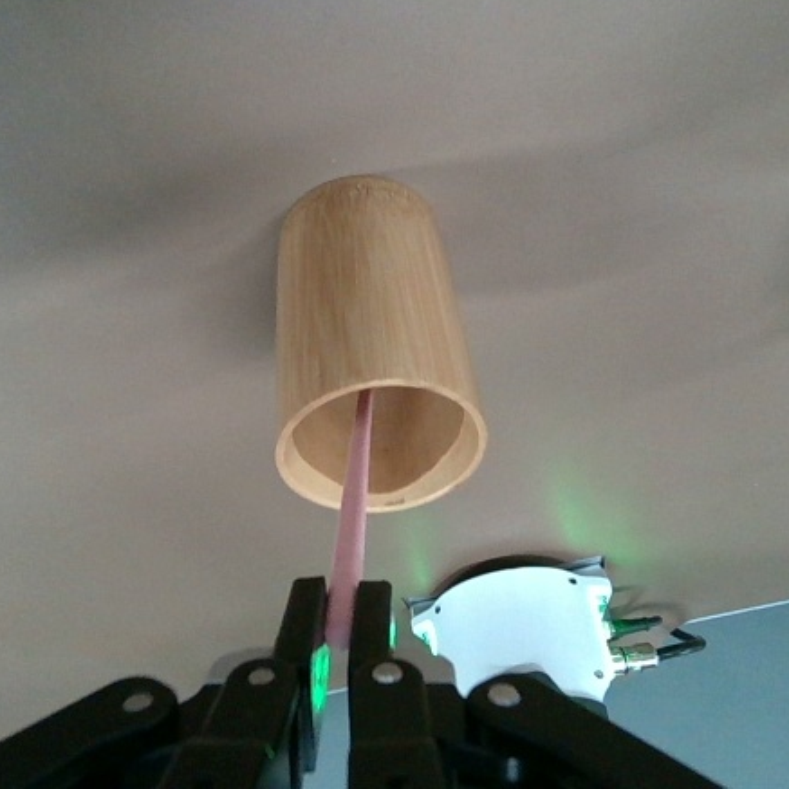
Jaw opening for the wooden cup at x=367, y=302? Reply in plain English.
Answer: About 74 mm.
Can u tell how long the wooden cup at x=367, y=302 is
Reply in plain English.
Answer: My estimate is 146 mm.
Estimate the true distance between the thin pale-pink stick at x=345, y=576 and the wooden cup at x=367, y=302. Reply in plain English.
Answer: My estimate is 121 mm.
